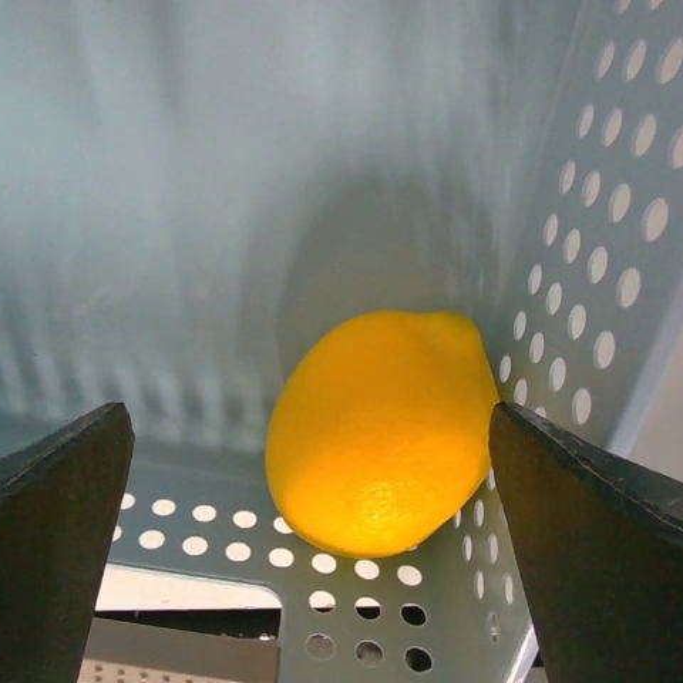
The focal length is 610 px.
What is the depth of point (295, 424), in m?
0.176
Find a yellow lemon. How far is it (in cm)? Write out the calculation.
Pixel: (376, 441)
Edge pixels: (363, 557), (398, 312)
Apparent size = √((398 − 363)² + (557 − 312)²) = 247 px
True size ≈ 7.2 cm
Depth = focal length × true size ÷ apparent size = 610 × 7.2 ÷ 247 = 17.8 cm
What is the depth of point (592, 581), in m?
0.096
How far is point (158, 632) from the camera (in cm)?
17.5
